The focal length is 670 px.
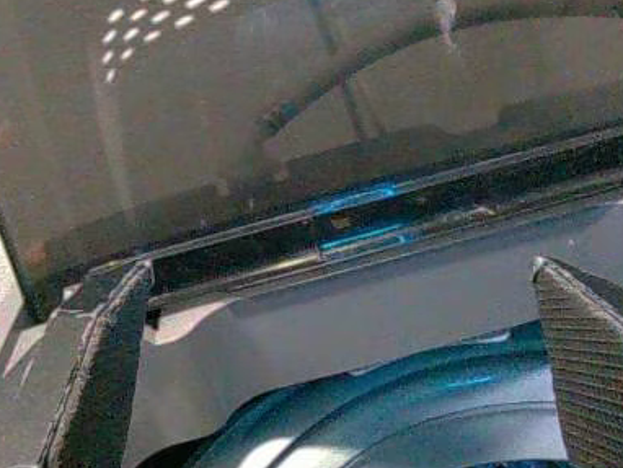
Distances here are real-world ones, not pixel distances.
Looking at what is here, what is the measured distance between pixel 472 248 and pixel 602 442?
0.896ft

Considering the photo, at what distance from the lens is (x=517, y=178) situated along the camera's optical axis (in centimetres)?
37.4

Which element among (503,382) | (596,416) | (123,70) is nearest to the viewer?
(596,416)

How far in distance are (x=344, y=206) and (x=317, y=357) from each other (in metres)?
0.086

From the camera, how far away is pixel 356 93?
0.349 metres

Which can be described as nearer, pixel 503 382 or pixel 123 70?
pixel 123 70

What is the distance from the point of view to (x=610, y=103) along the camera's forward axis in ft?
1.246

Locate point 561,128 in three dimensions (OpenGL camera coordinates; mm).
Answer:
(139, 60, -381)

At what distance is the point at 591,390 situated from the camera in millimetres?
95

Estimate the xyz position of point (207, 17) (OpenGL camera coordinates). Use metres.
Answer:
(-0.051, 0.107, -0.319)

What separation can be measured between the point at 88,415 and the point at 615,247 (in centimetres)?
35.0

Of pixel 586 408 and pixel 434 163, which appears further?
pixel 434 163

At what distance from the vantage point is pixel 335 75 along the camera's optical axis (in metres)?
0.342

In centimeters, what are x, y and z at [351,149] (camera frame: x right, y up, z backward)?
(2.1, 4.6, -36.2)

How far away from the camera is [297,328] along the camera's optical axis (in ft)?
1.191

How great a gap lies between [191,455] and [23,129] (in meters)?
0.213

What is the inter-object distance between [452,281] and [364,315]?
51 mm

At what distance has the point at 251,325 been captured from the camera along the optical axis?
0.353 m

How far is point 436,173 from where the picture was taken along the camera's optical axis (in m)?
0.373

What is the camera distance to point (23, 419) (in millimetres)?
72

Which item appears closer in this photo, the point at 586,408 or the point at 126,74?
the point at 586,408

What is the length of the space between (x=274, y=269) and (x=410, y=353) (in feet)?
0.312

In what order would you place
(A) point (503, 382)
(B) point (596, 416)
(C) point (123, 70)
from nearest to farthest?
(B) point (596, 416) → (C) point (123, 70) → (A) point (503, 382)
